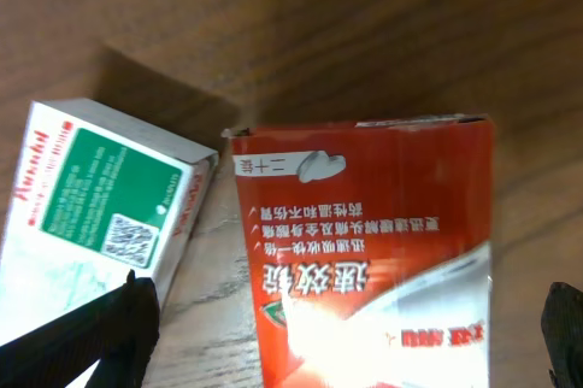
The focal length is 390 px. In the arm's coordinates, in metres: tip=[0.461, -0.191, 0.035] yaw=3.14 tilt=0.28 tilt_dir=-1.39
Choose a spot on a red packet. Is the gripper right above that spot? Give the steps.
Red packet: at (365, 194)
Spot straight below the gripper: (351, 292)
Offset right in the image ≈ 0.003 m
Offset up in the image ≈ 0.028 m
Image right, in the arm's axes = (cos(yaw), sin(yaw)) = (cos(3.14), sin(3.14)) = (-1.000, 0.002)
Image up, in the arm's axes = (-sin(yaw), cos(yaw)) = (-0.002, -1.000)
Move = offset right × image right + offset up × image up = 0.003 × (-1.000, 0.002) + 0.028 × (-0.002, -1.000) = (-0.003, -0.028) m
Target = tip + move = (0.461, -0.191) + (-0.003, -0.028) = (0.458, -0.219) m
Distance to move = √((-0.003)² + (-0.028)²) = 0.028 m
Lined up (within 0.02 m)? 0.028 ≥ 0.02, so no
